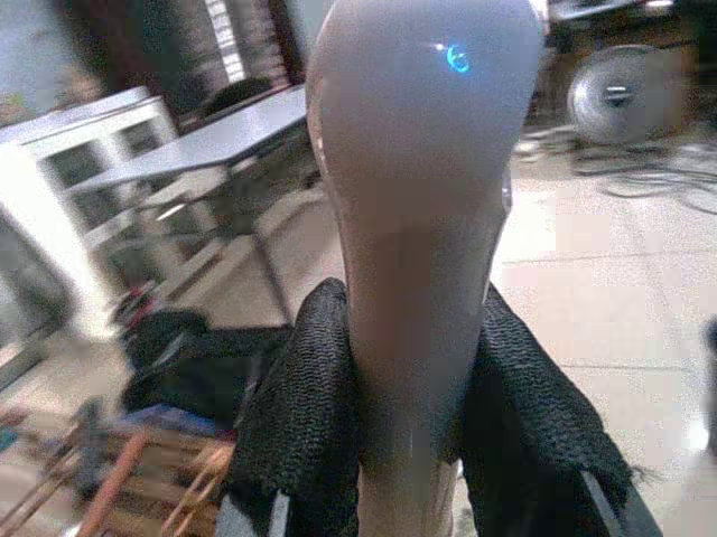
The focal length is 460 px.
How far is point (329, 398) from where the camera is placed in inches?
2.46

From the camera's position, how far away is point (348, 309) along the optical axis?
66 millimetres

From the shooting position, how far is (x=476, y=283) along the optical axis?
0.06 meters

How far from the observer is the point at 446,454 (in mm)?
77

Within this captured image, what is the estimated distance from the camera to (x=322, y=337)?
0.07 meters

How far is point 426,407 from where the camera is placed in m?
0.07

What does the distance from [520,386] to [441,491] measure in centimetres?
3.3

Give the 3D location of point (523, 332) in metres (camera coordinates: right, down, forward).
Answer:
(0.026, 0.010, 0.072)

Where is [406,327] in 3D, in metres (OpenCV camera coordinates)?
(0.006, 0.008, 0.061)

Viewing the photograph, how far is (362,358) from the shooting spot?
0.07 metres

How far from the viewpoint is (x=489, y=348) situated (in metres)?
0.07

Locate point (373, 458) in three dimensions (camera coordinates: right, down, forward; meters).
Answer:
(0.002, 0.031, 0.075)

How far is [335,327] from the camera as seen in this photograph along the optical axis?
0.07 metres

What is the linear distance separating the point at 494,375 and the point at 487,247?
20 millimetres
